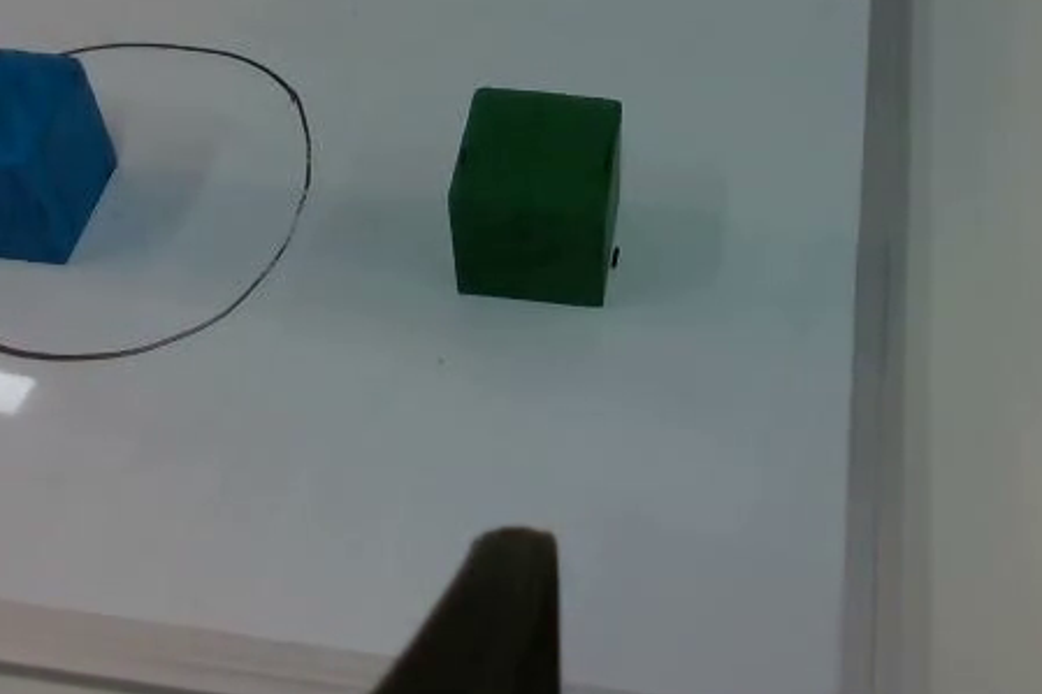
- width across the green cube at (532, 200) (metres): 0.05
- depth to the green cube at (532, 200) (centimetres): 43
